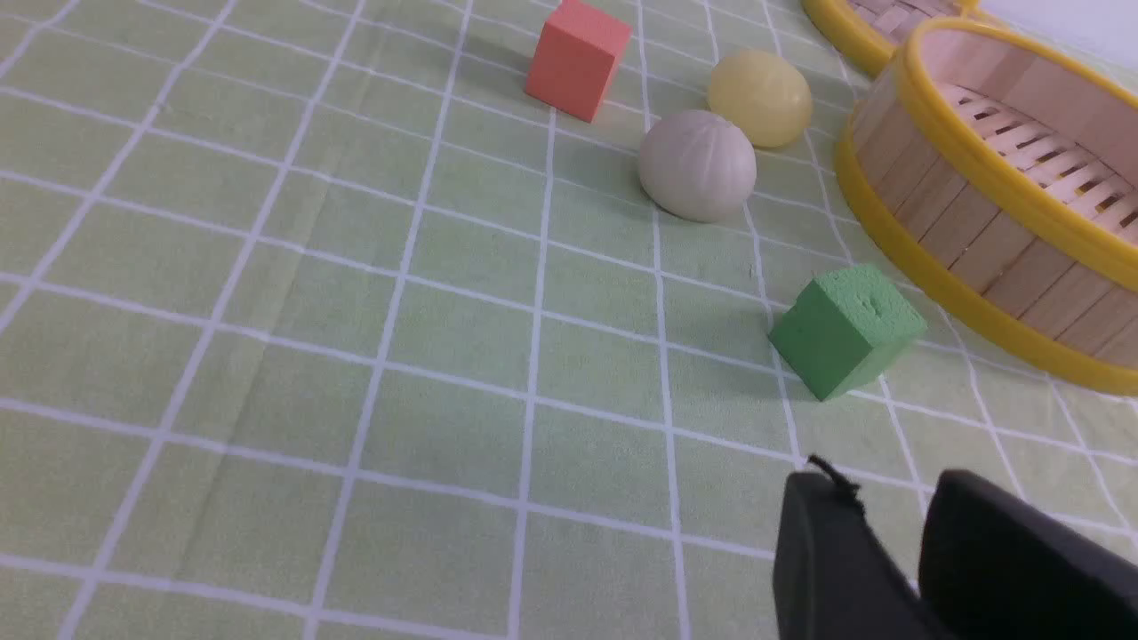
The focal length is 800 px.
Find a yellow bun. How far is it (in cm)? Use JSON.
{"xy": [757, 87], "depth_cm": 38.8}
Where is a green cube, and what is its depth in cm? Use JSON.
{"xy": [851, 323], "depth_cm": 28.0}
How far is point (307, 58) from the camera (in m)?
0.34
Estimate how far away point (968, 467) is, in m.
0.30
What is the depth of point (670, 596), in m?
0.22
